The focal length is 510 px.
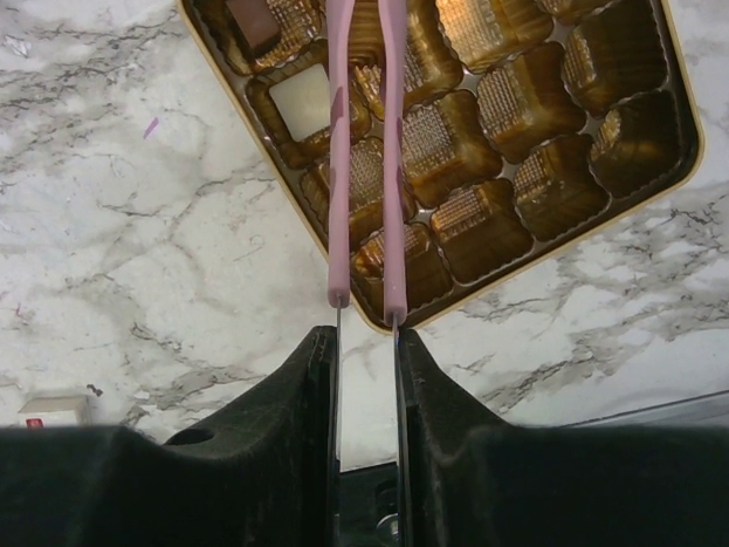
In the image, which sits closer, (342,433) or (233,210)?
(233,210)

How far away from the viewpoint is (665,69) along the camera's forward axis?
0.220m

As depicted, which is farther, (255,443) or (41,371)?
(41,371)

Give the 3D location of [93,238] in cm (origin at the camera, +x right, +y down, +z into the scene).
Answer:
(-14.3, -1.9, 27.3)

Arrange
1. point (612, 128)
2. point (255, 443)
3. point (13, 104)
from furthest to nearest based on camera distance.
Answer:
point (612, 128) > point (13, 104) > point (255, 443)

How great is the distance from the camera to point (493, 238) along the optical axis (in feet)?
0.870

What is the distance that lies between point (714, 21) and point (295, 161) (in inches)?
9.52

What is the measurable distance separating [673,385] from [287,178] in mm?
301

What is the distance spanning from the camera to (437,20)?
0.209 metres

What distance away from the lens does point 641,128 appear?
26.0cm

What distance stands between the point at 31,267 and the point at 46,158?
5.9cm

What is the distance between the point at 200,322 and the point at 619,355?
10.49 inches

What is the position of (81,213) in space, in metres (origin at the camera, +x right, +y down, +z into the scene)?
(-0.147, -0.031, 0.269)

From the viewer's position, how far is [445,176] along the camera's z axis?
255 mm

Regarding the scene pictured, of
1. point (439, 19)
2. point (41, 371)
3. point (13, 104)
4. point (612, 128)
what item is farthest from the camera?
point (41, 371)

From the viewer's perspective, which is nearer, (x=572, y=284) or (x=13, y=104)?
(x=13, y=104)

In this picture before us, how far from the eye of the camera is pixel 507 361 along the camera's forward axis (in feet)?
1.055

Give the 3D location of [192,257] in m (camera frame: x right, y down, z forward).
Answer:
(-0.094, -0.009, 0.281)

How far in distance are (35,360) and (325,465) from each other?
254 mm

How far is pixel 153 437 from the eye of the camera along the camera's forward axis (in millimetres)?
314

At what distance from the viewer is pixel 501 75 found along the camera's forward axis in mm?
254

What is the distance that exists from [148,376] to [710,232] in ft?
1.163

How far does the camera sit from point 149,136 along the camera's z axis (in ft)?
0.852
